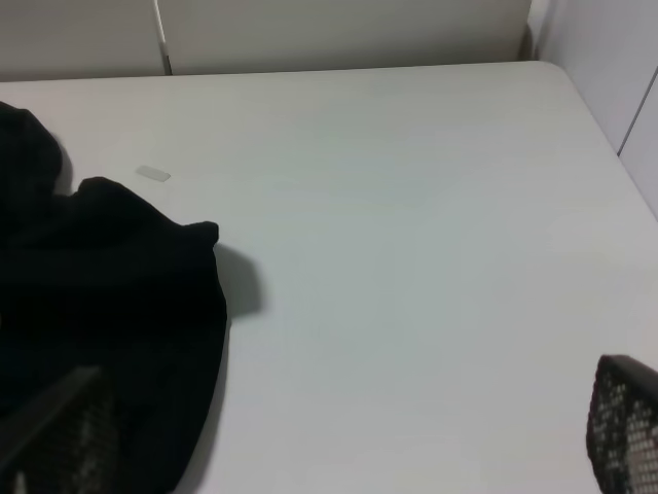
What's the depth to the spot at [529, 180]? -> Approximately 55.9 cm.
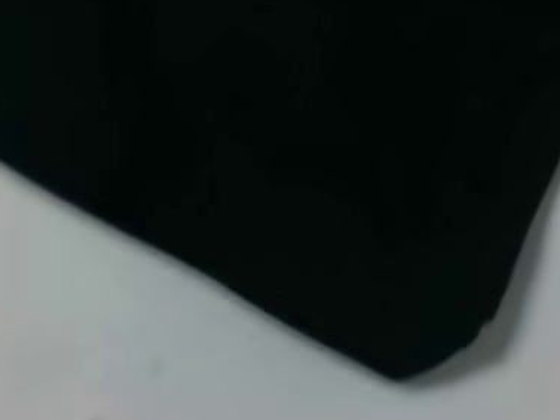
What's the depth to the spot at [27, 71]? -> Approximately 36.2 cm.
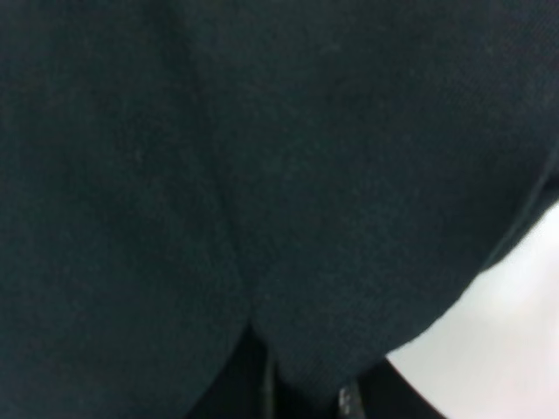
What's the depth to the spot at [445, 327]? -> Approximately 20.7 cm.
